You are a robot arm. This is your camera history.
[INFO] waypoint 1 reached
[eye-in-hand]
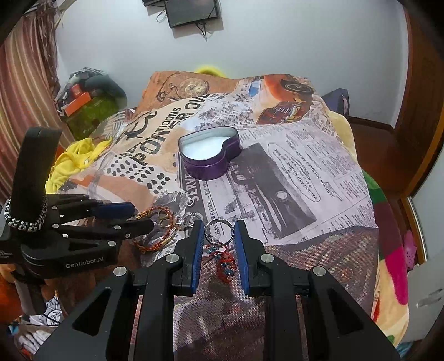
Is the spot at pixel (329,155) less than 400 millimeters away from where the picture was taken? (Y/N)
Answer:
Y
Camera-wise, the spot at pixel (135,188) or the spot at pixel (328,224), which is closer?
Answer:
I'd say the spot at pixel (328,224).
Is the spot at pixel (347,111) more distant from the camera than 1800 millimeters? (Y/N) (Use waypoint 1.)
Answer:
N
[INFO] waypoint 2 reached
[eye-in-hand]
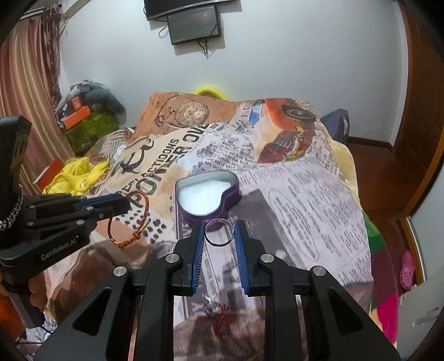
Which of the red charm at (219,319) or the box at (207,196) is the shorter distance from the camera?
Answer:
Should be the red charm.
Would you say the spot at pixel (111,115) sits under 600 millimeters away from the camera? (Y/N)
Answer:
N
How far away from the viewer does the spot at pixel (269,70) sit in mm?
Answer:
Roughly 1090 millimeters from the viewpoint.
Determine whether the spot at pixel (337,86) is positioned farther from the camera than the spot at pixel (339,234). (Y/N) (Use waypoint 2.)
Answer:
Y
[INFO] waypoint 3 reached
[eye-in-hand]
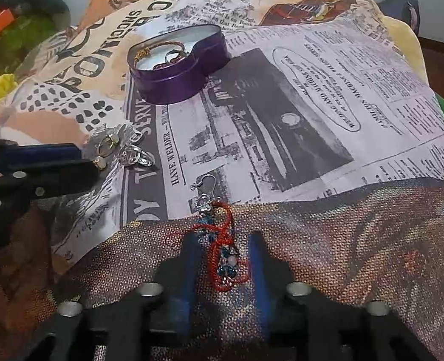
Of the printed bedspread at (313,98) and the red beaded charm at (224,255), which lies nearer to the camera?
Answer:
I'd say the red beaded charm.
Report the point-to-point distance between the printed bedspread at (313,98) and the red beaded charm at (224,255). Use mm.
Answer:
~133 millimeters
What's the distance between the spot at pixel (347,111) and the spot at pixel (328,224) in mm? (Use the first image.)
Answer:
roughly 1382 millimeters
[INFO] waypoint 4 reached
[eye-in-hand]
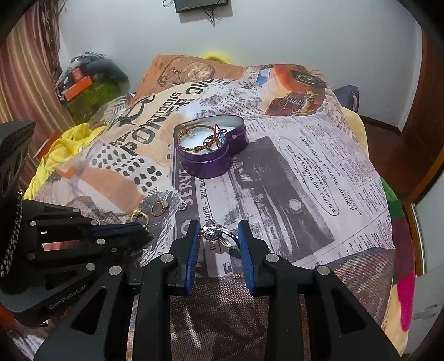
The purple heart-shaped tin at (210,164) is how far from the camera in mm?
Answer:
Roughly 186 millimeters.
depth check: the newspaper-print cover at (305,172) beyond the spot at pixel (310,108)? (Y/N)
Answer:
N
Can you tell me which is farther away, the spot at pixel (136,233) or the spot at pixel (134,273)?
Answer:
The spot at pixel (136,233).
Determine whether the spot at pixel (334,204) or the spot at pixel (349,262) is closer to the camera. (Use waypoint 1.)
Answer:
Should be the spot at pixel (349,262).
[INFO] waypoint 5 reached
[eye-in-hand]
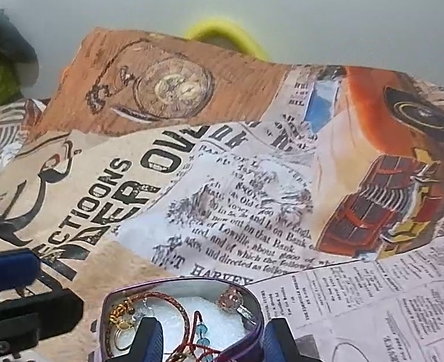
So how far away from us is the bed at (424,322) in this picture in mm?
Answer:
About 202 millimeters from the camera.
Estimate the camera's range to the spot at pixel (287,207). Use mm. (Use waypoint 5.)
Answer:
302 millimeters.
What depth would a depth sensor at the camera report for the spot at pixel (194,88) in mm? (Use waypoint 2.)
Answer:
The spot at pixel (194,88) sits about 1295 millimeters away.
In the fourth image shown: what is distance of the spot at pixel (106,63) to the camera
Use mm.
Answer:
About 1047 millimeters from the camera.
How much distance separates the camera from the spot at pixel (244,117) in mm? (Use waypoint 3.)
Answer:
Roughly 179 millimeters from the viewpoint.
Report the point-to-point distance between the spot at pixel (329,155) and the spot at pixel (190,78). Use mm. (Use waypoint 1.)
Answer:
approx 622 millimeters
